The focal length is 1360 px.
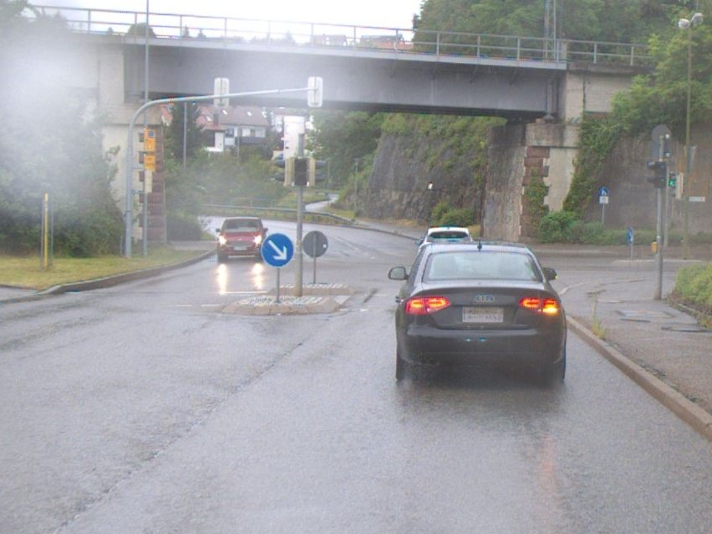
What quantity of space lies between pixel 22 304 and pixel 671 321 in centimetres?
1320

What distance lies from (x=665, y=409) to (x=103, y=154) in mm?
51161

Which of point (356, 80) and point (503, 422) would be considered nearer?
point (503, 422)

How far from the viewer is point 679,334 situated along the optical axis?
20.0m

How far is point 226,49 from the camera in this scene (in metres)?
60.9

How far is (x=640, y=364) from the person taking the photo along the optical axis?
15.0 meters

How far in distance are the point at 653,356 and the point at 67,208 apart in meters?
35.0

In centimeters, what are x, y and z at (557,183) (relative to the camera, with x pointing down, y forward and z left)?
(-377, 6371, -955)

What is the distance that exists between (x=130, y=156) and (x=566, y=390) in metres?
38.1

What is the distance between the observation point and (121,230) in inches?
2188

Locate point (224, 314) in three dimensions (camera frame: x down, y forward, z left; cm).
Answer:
(81, 2455, 230)

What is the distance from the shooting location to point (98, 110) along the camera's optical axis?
60747mm

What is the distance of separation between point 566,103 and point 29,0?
24.5 metres

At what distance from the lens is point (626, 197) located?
61.8 metres

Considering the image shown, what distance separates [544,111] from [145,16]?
1895cm

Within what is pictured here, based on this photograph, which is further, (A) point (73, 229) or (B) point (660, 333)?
(A) point (73, 229)

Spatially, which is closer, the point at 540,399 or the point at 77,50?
the point at 540,399

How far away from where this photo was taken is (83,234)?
50394 millimetres

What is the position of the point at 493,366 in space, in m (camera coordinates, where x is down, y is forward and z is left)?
(0.90, 12.88, -1.31)

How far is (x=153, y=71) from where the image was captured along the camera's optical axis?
61871 mm

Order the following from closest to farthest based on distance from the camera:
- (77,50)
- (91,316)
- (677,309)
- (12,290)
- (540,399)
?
(540,399)
(91,316)
(677,309)
(12,290)
(77,50)

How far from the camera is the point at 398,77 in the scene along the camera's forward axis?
63.5 metres

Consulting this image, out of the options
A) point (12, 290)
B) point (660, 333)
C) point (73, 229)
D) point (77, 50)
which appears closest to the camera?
point (660, 333)
